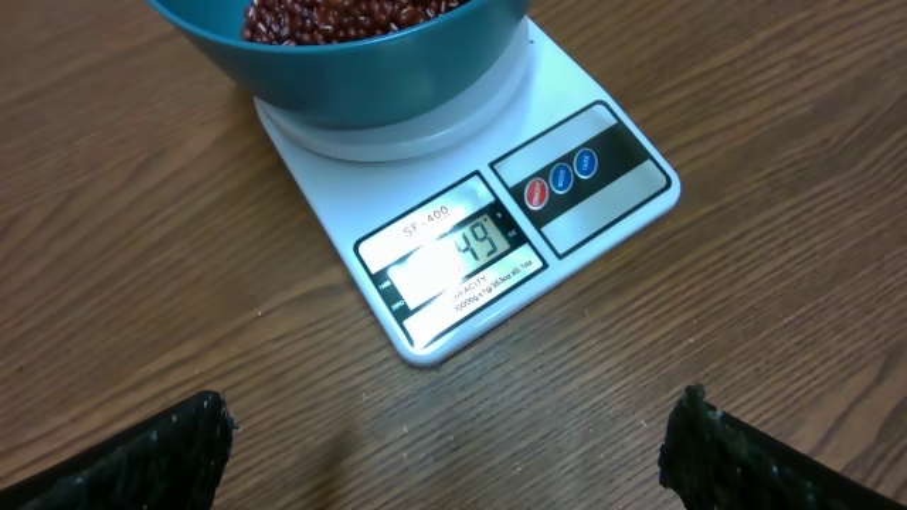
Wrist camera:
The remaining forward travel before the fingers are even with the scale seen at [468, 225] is 12 cm.
